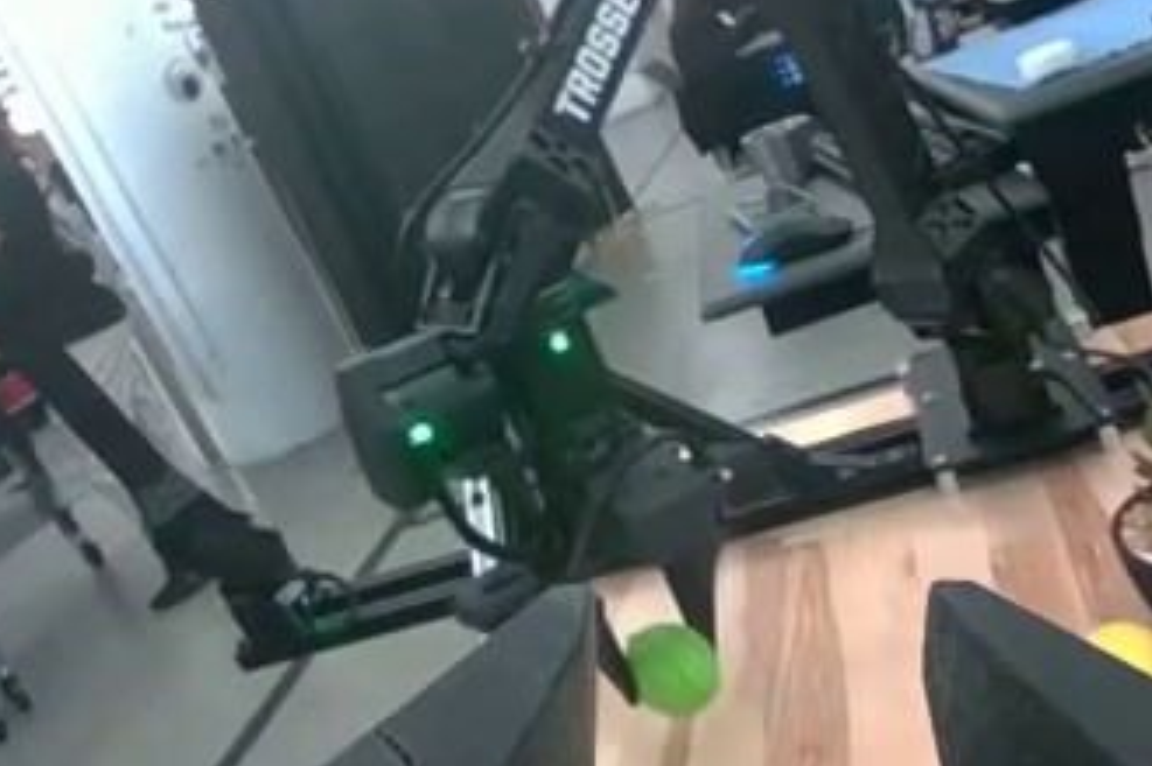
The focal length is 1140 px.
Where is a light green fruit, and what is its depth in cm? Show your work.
Pixel: (670, 652)
Endpoints: (674, 624), (674, 715)
Size in the image = 715 − 624 = 91 px
Actual size ≈ 4.7 cm
Depth = focal length × actual size ÷ size in the image = 1140 × 4.7 ÷ 91 = 58.9 cm
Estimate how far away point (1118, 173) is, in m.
1.080
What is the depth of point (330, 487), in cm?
395.4
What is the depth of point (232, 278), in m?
4.232
